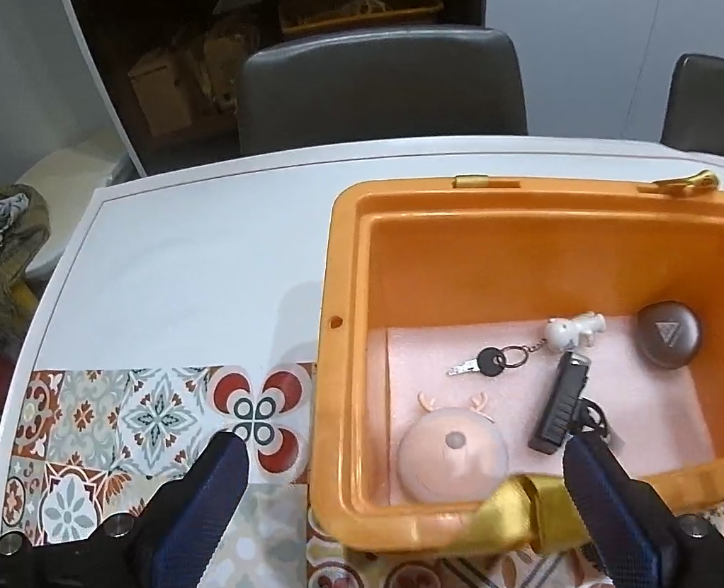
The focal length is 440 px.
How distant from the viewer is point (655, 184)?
23.2 centimetres

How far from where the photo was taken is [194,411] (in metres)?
0.341

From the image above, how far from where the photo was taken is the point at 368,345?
209 millimetres

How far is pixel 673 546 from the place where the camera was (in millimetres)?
55

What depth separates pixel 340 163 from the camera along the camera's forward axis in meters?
0.509

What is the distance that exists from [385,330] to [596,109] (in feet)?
2.838

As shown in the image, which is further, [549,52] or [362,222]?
[549,52]

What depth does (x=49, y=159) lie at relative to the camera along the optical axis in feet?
4.040

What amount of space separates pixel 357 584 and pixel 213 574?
0.108m

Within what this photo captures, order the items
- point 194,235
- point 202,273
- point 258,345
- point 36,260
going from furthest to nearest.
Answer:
point 36,260, point 194,235, point 202,273, point 258,345

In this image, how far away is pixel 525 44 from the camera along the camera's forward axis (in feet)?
2.413

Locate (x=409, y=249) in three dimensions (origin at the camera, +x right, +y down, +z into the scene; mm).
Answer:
(30, -29, 274)

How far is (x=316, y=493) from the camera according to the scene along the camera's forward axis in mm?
154

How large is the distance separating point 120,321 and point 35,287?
0.822m

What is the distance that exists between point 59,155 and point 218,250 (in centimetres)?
129.3

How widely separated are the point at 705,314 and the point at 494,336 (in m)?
0.179

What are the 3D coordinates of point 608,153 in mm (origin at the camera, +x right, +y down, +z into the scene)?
(315, -189, 480)

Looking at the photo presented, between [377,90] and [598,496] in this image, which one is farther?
[377,90]

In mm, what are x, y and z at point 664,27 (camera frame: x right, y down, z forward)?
(644, -611, 654)

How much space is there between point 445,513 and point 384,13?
97.1cm

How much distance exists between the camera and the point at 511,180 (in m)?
0.244

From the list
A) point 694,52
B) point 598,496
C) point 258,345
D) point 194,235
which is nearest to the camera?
point 598,496

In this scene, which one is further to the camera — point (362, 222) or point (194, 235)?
point (194, 235)
